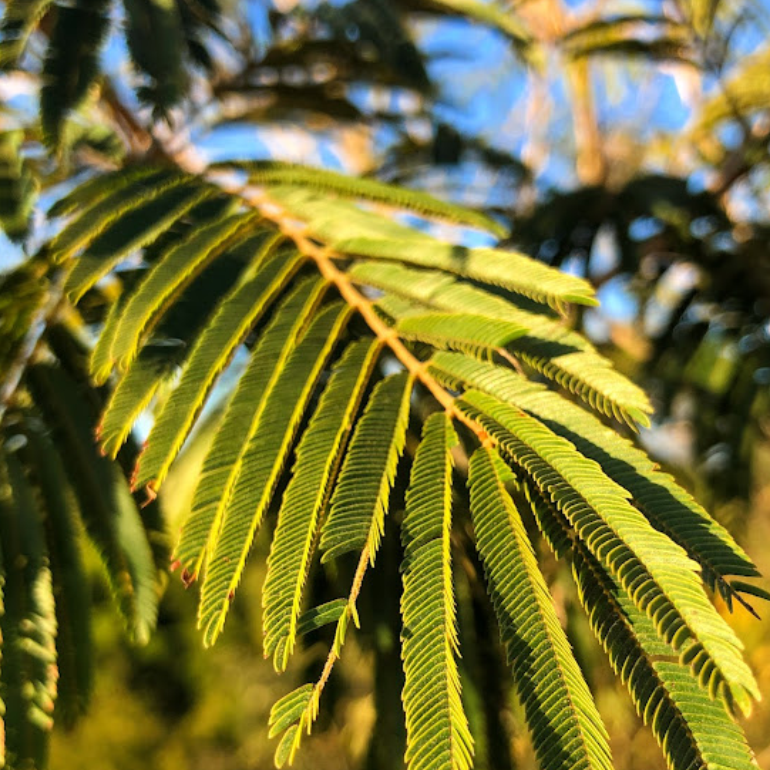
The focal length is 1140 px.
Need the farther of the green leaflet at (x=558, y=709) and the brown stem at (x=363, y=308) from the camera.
The brown stem.

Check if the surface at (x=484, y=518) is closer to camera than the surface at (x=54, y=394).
Yep.

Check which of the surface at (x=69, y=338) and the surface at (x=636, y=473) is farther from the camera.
The surface at (x=69, y=338).

